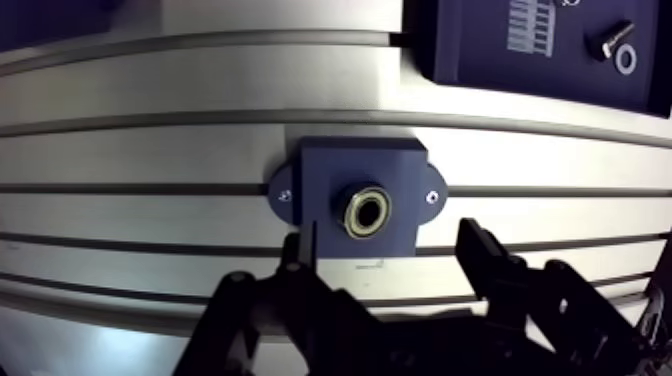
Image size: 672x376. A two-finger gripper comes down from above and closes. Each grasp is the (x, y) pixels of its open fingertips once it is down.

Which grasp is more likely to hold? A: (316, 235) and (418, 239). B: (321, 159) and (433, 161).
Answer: A

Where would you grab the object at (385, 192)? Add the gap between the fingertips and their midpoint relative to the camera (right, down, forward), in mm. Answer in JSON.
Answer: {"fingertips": [[294, 131], [318, 255]], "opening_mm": 90, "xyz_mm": [-9, 4, 248]}

